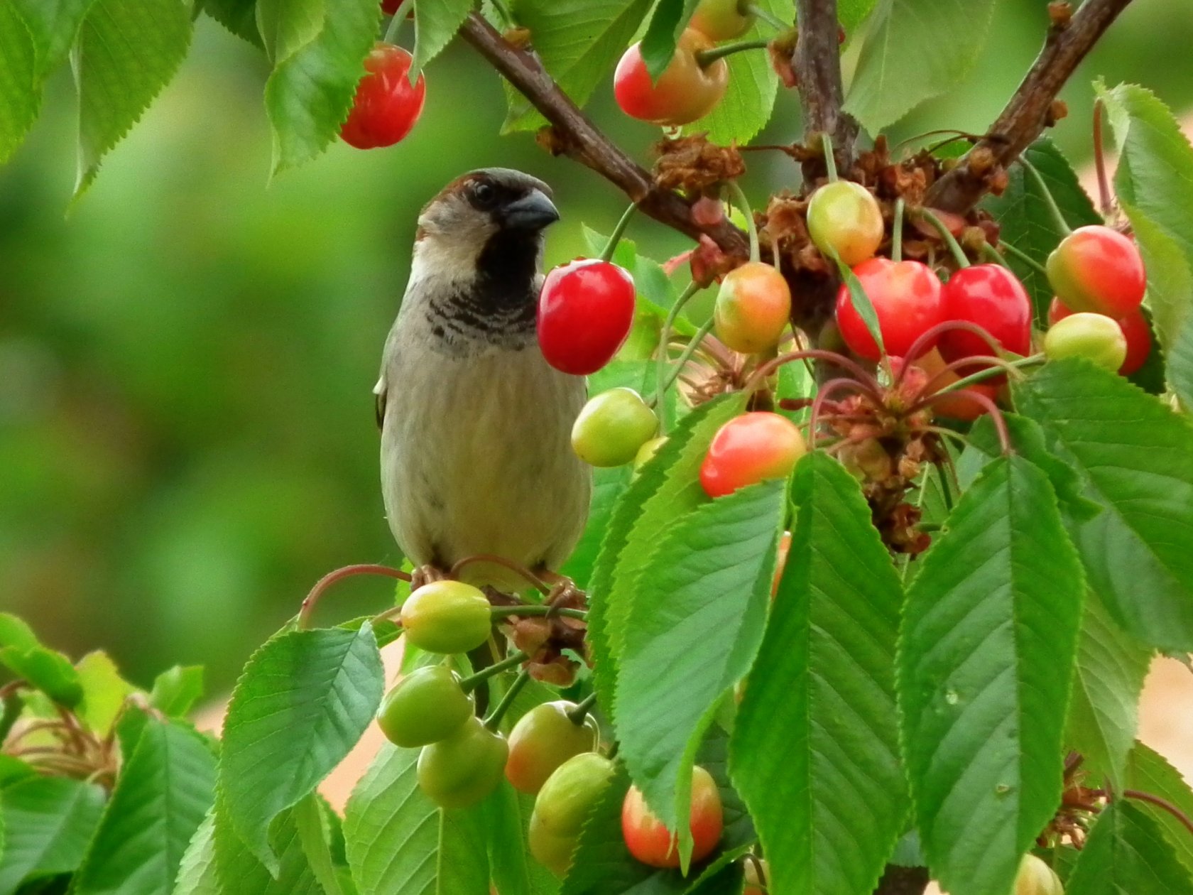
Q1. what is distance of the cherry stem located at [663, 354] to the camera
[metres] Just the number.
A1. 0.544

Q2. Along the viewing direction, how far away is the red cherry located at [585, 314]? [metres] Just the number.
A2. 0.552

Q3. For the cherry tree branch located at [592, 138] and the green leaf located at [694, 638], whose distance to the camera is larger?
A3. cherry tree branch

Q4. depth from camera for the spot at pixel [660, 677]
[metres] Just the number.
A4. 0.456

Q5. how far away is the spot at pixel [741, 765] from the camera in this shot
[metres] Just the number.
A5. 0.456

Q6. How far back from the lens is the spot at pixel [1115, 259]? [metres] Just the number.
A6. 0.515

